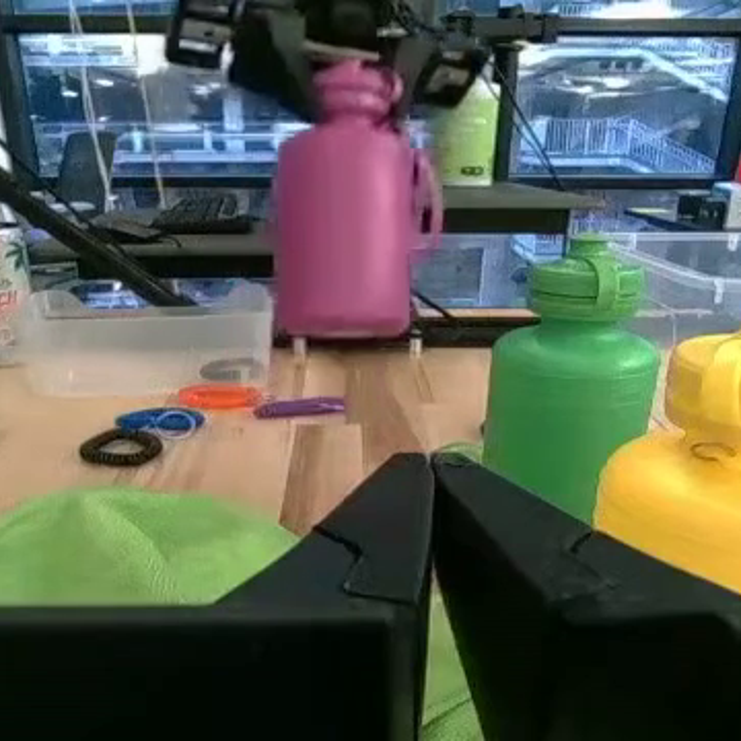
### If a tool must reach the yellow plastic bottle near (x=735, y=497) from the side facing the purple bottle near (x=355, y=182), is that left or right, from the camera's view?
left

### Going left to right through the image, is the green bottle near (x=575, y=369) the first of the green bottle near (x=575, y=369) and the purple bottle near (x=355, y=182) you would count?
no

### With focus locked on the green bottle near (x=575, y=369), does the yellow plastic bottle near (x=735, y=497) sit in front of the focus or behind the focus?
in front of the focus

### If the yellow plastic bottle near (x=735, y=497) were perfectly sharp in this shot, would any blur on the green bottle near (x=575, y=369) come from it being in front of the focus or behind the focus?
behind the focus

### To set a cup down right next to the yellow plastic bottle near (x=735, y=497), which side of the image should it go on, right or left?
right

